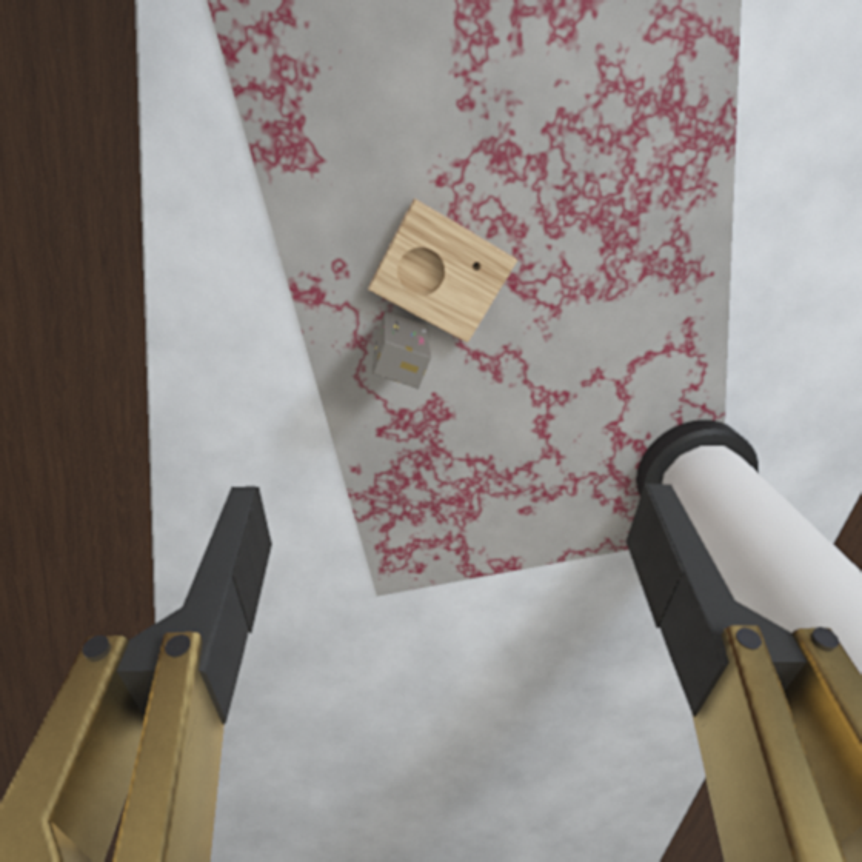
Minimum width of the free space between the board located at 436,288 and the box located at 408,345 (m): 0.006
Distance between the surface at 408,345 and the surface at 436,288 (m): 0.058
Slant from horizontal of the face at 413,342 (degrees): 90
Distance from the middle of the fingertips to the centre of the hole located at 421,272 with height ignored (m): 0.013
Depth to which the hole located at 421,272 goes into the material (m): 0.011
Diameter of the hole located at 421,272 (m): 0.031
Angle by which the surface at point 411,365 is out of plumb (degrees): 90
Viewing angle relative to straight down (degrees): 26
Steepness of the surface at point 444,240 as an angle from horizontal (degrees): 0
